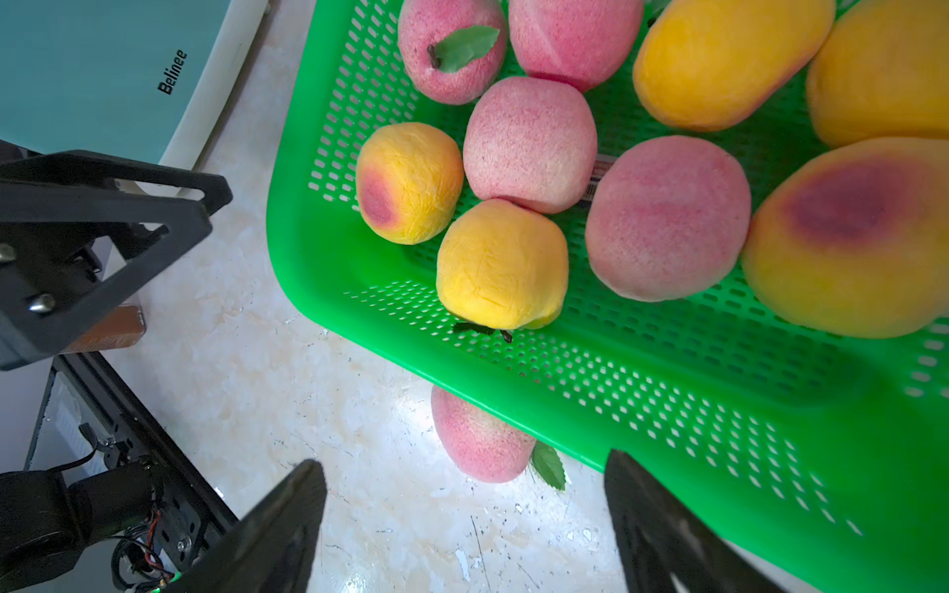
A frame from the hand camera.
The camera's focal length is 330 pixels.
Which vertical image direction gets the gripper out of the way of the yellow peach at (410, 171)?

down

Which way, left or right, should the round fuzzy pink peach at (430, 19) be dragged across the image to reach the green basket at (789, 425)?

right

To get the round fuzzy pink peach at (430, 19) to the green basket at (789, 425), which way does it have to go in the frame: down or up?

down

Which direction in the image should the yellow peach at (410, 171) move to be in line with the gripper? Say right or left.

right

